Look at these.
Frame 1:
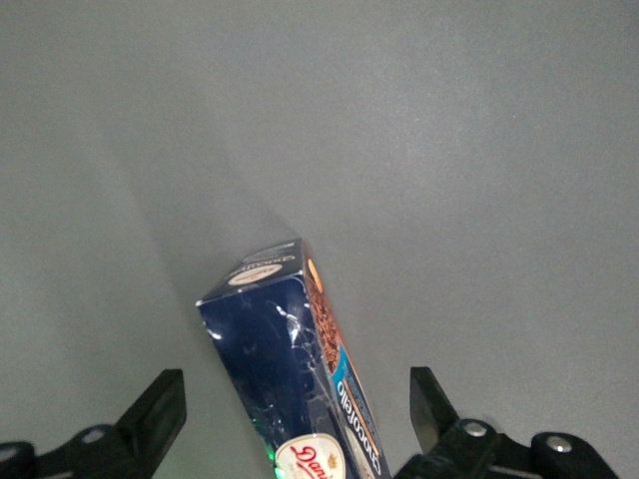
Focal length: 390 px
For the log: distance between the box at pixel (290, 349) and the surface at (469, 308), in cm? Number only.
15
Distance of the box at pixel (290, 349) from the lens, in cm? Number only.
13
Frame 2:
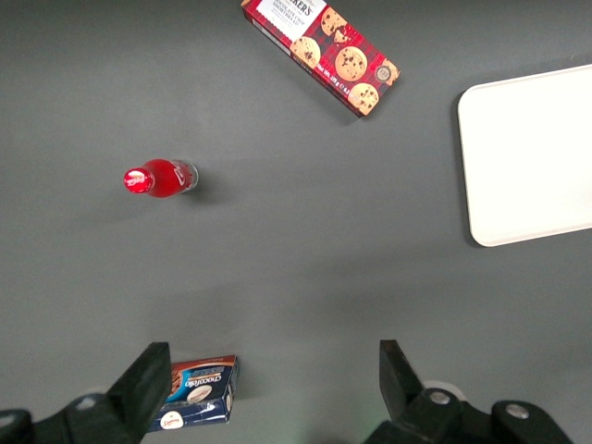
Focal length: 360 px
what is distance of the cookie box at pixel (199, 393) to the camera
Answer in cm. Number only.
51
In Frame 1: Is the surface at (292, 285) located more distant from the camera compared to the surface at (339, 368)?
no
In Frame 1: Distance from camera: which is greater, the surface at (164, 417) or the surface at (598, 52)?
surface at (598, 52)
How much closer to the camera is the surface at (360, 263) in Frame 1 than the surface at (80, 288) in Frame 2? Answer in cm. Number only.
32
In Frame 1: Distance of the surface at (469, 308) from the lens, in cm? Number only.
24
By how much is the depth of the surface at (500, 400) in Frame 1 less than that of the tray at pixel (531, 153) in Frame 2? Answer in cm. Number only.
30
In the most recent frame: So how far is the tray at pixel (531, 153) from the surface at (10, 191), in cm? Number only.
79
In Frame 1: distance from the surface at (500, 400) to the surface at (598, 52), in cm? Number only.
22
